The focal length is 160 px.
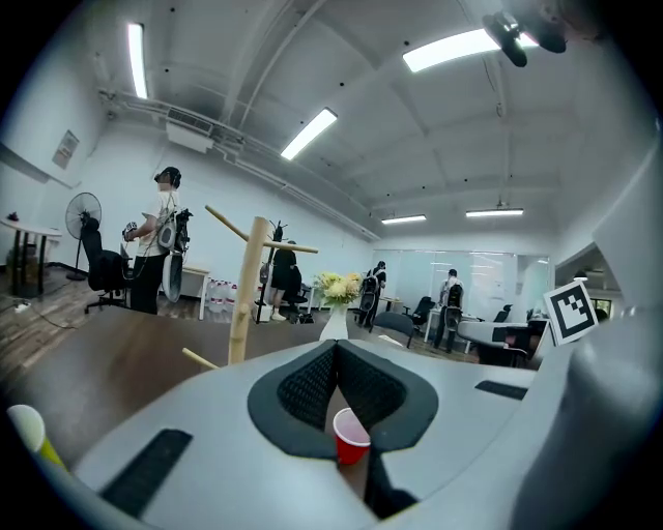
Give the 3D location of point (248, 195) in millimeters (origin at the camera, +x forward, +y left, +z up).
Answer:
(2919, 1786, 1439)

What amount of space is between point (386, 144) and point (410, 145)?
45.9 centimetres

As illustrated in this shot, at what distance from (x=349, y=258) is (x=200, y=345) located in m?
4.781

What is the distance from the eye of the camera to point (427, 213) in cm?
446.1

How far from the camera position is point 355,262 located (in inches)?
206.24

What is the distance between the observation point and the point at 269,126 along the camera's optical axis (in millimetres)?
2288

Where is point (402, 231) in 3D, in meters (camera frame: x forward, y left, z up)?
(4.974, -2.354, 1.075)

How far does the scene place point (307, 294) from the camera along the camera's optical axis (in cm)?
373.8

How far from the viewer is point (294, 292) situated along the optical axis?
3367 millimetres

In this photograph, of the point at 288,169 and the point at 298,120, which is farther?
the point at 288,169

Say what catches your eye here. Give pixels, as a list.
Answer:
- yellow cup (29, 427)

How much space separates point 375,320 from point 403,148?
3124 millimetres

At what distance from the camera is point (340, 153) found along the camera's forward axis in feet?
9.962

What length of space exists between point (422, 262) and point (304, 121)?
4.543 m

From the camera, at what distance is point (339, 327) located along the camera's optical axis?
51.2 centimetres

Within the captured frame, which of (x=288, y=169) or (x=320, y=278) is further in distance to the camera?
(x=288, y=169)

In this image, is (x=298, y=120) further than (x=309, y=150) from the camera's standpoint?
No

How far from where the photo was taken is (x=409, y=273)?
175.91 inches
